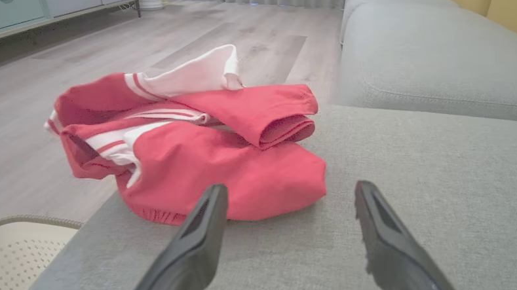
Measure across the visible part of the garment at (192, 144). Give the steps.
True size ~ 18.3 cm
Edge pixels: (74, 174), (307, 116)
Size in pixels = sqrt((307 - 74)**2 + (174 - 116)**2) = 240 px
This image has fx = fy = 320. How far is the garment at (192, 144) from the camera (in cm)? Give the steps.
Depth = focal length * true size / size in pixels = 320 * 18.3 / 240 = 24.4 cm
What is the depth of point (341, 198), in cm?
27.6
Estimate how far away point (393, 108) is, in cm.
61.0
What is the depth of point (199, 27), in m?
2.472
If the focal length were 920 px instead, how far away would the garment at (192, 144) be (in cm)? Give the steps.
Depth = focal length * true size / size in pixels = 920 * 18.3 / 240 = 70.2 cm
